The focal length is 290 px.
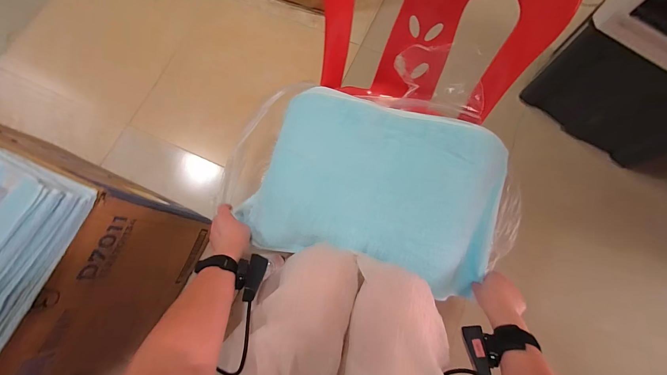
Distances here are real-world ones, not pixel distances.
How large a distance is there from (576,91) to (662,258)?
2.106 ft

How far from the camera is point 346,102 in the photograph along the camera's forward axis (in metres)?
0.560

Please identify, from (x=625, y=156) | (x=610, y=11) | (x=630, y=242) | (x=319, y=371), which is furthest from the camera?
(x=630, y=242)

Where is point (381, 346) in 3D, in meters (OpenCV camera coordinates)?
(0.061, 0.202, 0.364)

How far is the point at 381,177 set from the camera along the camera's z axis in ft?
1.748

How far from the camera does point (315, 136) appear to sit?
53.8 centimetres

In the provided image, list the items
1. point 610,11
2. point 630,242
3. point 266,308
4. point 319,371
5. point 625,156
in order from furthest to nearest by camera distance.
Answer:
1. point 630,242
2. point 625,156
3. point 610,11
4. point 266,308
5. point 319,371

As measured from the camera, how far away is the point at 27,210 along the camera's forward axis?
0.379m

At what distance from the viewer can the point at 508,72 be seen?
0.460 m

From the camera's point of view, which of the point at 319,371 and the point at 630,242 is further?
the point at 630,242

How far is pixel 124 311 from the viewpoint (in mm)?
614

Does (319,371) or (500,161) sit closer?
(319,371)

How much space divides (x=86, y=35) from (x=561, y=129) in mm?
1681

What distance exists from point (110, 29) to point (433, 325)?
4.519 ft

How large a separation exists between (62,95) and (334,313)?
1.235m

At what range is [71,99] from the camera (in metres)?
1.005

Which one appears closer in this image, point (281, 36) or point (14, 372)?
point (14, 372)

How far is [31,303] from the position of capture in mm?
419

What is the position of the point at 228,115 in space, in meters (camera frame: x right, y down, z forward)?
(-0.353, -0.241, 0.964)

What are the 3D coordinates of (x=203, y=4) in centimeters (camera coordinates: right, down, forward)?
(-49.1, -69.5, 108.8)

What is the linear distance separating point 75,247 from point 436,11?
0.699 m

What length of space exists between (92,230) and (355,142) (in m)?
0.467

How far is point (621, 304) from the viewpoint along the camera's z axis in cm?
114.9
